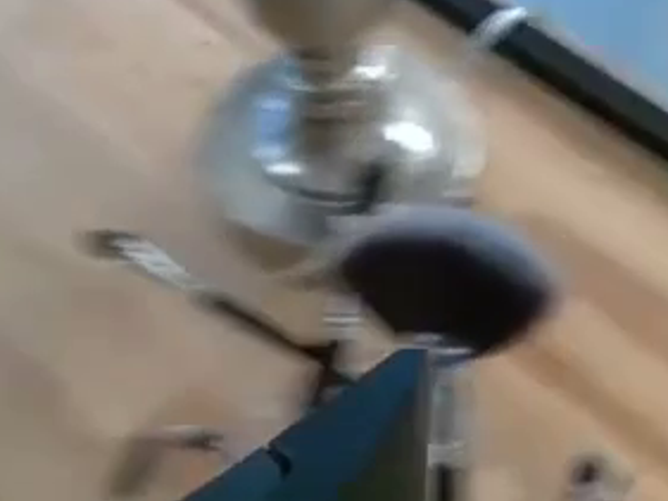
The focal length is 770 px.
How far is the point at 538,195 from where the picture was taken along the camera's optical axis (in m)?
0.375

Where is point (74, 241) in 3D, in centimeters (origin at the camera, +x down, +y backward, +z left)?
(-0.4, -38.2, 11.4)

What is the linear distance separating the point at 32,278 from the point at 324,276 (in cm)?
12.7

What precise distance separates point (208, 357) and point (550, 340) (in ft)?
0.484

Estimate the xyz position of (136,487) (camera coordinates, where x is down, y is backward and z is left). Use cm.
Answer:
(9.1, -31.7, 7.2)

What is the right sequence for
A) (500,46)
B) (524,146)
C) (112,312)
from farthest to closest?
1. (500,46)
2. (524,146)
3. (112,312)

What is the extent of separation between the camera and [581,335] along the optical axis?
1.092ft

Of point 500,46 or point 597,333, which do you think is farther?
point 500,46

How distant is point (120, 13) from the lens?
1.531 feet

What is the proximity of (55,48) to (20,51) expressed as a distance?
0.69 inches

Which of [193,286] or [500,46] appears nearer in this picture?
[193,286]

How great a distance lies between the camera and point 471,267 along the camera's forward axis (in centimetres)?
21.2

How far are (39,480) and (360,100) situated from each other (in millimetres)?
192

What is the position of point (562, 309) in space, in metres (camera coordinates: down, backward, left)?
(0.027, -0.340, -0.104)

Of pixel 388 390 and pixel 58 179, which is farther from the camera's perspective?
pixel 58 179

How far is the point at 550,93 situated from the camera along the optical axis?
41.2cm

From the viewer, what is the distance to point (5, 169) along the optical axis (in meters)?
0.409

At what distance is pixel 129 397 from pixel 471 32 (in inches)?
10.47

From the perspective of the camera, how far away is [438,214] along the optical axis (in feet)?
0.713

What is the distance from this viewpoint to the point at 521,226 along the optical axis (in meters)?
0.366

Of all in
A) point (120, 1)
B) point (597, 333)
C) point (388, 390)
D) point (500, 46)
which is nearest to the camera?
point (388, 390)

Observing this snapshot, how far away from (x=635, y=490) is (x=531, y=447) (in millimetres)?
45

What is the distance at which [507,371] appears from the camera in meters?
0.327
